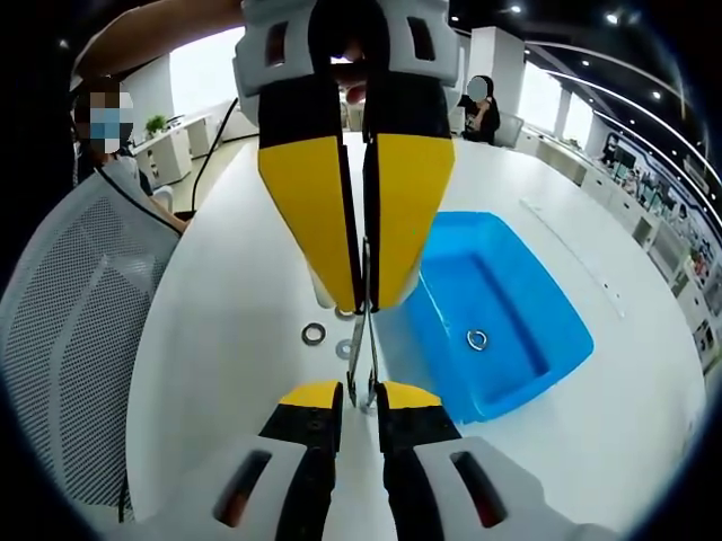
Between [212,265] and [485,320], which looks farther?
[212,265]

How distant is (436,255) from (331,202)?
0.192m

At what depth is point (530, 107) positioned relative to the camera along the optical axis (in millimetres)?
2664

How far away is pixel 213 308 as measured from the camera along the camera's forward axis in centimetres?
18.1

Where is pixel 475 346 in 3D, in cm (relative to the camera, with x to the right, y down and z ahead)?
(8.6, 5.5, 16.5)

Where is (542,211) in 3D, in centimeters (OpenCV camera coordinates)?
(34.4, -12.4, 35.5)

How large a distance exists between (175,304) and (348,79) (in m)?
0.233

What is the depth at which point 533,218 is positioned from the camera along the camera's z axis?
330mm

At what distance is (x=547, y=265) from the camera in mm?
245

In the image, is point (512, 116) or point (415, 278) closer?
point (415, 278)

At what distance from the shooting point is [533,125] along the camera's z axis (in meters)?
2.887

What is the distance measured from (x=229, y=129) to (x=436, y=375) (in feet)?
15.340

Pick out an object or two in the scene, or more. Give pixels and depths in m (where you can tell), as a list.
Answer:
- mesh office chair (68, 339)
- blue container (540, 302): 0.160 m

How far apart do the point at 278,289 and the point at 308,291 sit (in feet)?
0.092

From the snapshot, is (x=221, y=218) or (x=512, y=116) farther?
(x=512, y=116)

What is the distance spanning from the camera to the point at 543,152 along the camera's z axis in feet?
6.430

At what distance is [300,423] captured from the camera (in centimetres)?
6.7

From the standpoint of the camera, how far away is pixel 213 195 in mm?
336
